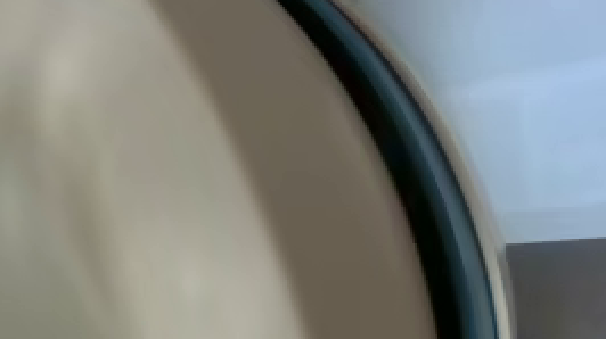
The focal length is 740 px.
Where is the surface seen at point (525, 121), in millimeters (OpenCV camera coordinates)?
(54, -11, 186)

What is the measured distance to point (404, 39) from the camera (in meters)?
0.200

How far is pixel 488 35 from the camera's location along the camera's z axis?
0.189 metres

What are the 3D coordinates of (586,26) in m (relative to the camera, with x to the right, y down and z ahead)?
(0.066, -0.033, 0.177)

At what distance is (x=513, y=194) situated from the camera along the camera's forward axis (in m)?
0.190

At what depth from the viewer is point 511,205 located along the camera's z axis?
0.191 metres

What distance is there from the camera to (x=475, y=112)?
191 mm

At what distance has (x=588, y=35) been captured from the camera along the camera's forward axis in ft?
0.581

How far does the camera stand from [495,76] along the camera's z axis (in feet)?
0.618

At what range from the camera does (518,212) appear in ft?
0.624

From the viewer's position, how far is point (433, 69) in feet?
0.642
